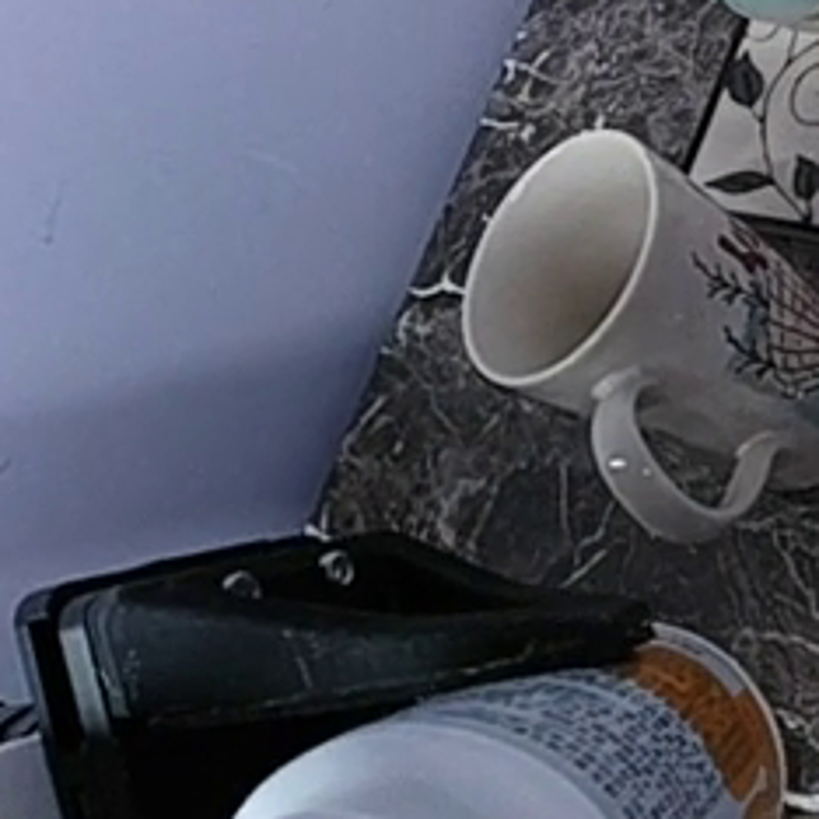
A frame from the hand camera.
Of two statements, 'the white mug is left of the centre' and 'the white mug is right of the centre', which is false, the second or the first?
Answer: The first.
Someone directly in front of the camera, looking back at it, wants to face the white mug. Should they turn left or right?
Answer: Left.
